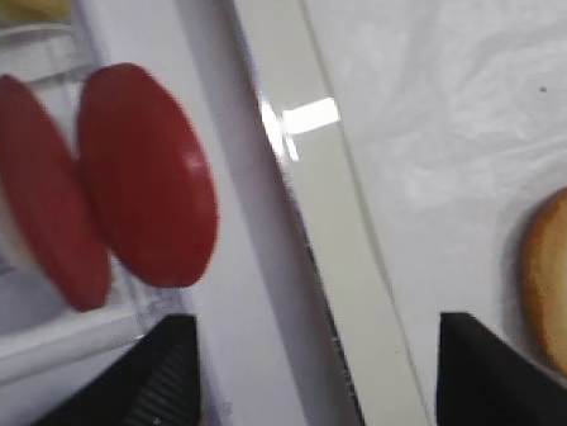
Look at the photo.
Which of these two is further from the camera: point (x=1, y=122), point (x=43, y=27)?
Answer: The farther one is point (x=43, y=27).
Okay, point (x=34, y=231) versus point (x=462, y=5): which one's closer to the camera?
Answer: Point (x=34, y=231) sits closer.
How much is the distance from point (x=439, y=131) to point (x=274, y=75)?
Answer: It's about 3.1 inches.
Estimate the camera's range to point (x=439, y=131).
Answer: Roughly 10.9 inches.
